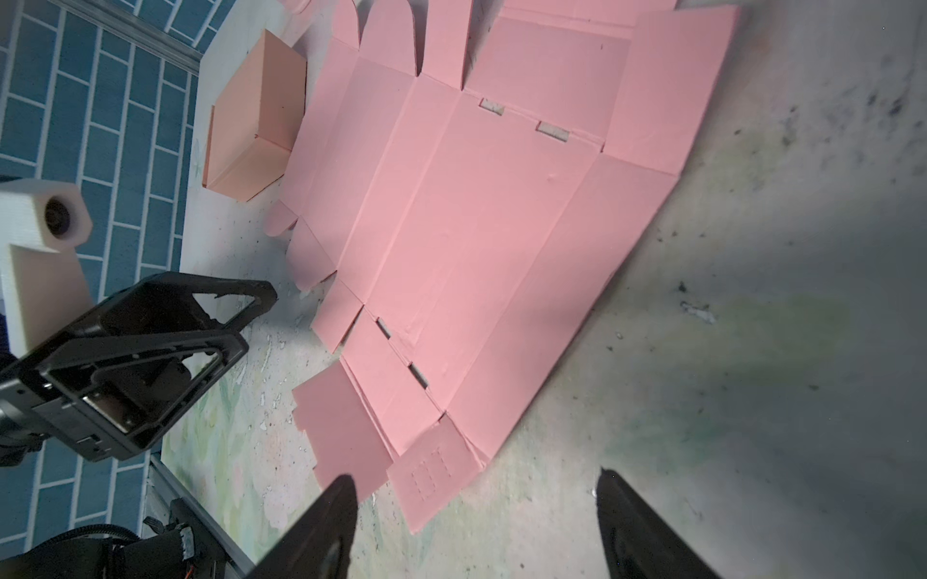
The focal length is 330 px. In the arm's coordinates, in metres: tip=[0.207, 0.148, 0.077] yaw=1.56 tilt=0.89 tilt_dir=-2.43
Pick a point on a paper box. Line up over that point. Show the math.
Paper box: pixel (259, 107)
Going straight down, the gripper lands at: (562, 442)
Error right in the picture ~ -0.253 m
Error up in the picture ~ 0.246 m
Picture right, in the arm's axes = (cos(yaw), sin(yaw)) = (cos(1.56), sin(1.56)) = (0.011, 1.000)
Picture up, in the arm's axes = (-sin(yaw), cos(yaw)) = (-1.000, 0.011)
Move = error right * picture right + error up * picture up = -0.253 * (0.011, 1.000) + 0.246 * (-1.000, 0.011) = (-0.249, -0.250) m
New position = tip + move = (0.207, 0.148) + (-0.249, -0.250) = (-0.042, -0.102) m
Distance to move = sqrt((-0.249)**2 + (-0.250)**2) = 0.353 m
Already lined up (within 0.02 m)? 0.353 >= 0.02, so no
